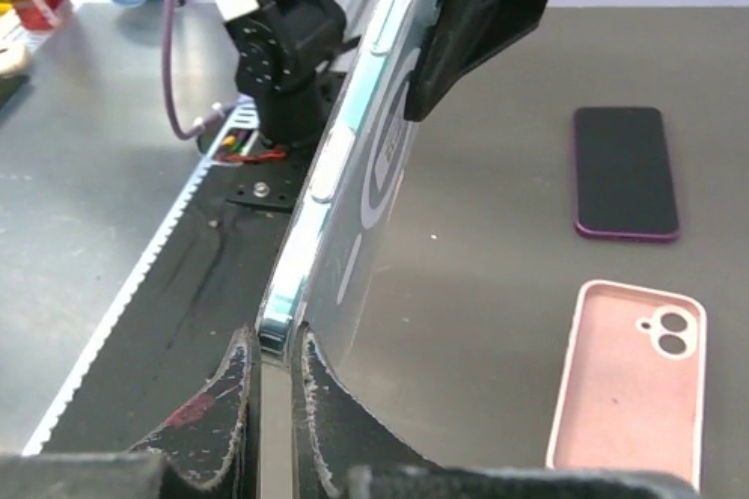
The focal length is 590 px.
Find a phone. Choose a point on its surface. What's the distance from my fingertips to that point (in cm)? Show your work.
Where the fingertips would meet: at (283, 346), depth ≈ 14.9 cm
Phone: at (624, 181), depth ≈ 46.0 cm
Forward = object depth − fingertip depth = 46.0 − 14.9 = 31.1 cm
Right of the fingertips ≈ 26.0 cm
Down from the fingertips ≈ -8.6 cm
Total distance = √(forward² + right² + down²) = √(31.1² + 26.0² + (-8.6)²) = 41.4 cm
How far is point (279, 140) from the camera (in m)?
0.544
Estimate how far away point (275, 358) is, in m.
0.122
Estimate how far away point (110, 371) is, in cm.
44.0
